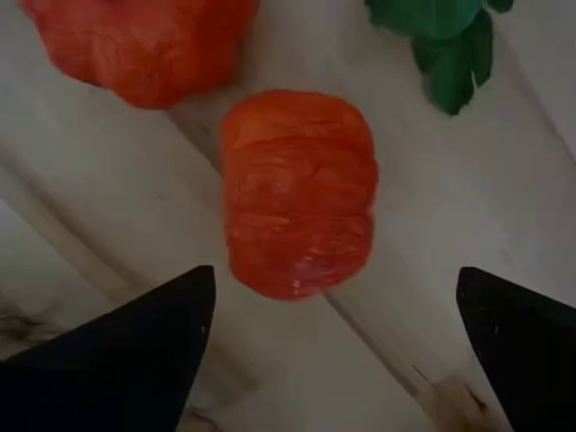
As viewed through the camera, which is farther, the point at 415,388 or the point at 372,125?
the point at 415,388

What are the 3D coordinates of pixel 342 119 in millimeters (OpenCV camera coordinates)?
(18, -31, 126)

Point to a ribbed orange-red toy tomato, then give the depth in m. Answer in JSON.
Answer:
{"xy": [297, 191], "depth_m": 0.121}

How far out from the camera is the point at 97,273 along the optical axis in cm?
20.8

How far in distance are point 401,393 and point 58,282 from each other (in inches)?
7.79

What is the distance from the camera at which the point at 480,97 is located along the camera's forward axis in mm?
172

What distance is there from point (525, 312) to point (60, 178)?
0.202 meters

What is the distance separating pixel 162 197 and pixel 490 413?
21.9 centimetres

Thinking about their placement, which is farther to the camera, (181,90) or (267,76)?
(267,76)

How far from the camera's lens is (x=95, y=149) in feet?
0.623

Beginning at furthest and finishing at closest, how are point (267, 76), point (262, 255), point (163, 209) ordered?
point (163, 209) → point (267, 76) → point (262, 255)

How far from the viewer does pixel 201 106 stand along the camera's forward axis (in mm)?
181

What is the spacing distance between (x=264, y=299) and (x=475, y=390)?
0.132 metres

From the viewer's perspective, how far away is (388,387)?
0.711ft

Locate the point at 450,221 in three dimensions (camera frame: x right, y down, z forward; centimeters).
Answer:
(8.1, 0.3, 18.9)

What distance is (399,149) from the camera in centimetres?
18.1

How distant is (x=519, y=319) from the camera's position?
80 mm

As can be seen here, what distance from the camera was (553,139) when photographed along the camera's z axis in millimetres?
175
